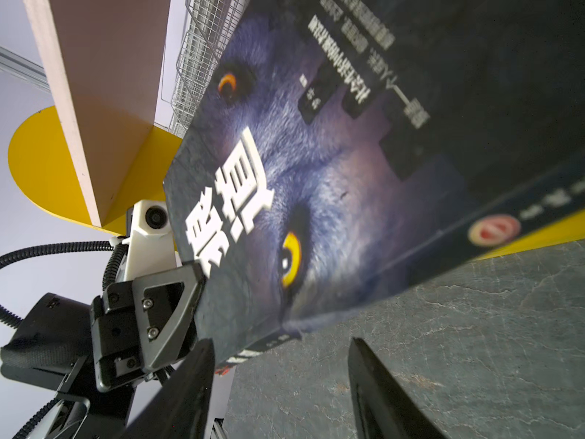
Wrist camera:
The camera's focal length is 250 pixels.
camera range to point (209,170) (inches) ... 6
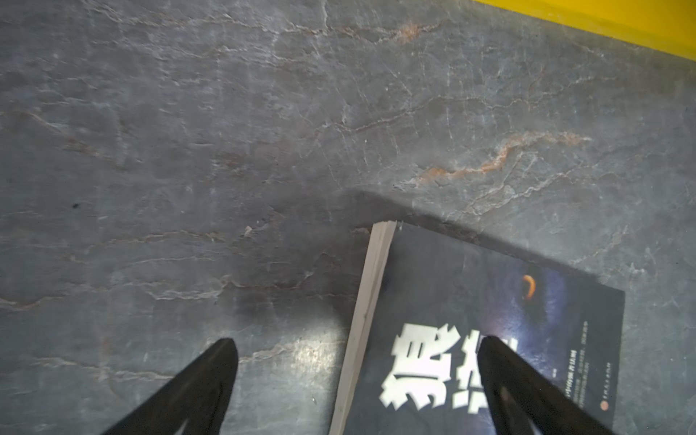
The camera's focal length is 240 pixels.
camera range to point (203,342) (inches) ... 5
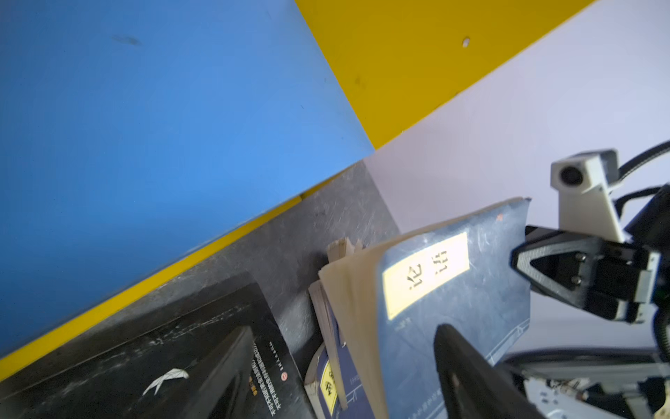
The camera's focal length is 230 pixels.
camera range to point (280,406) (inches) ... 8
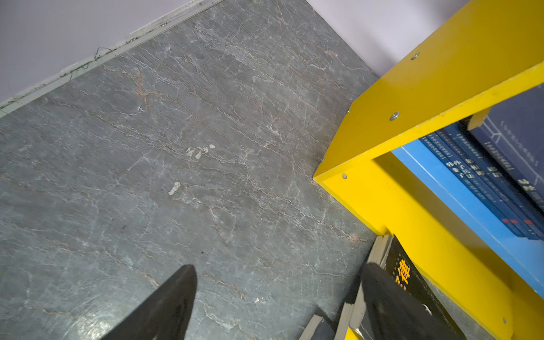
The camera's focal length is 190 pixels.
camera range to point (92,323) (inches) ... 7
